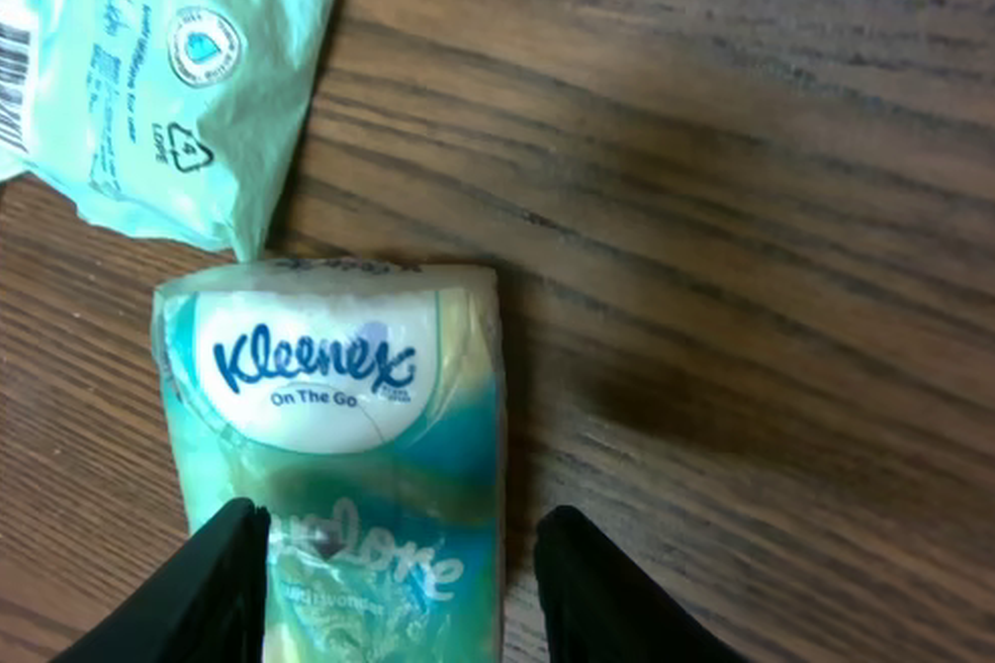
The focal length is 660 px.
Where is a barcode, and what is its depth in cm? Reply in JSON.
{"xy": [3, 45], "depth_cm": 12.0}
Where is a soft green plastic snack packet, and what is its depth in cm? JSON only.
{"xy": [132, 39], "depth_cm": 10.8}
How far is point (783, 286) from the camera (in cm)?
10.4
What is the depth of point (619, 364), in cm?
11.4
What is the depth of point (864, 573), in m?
0.11
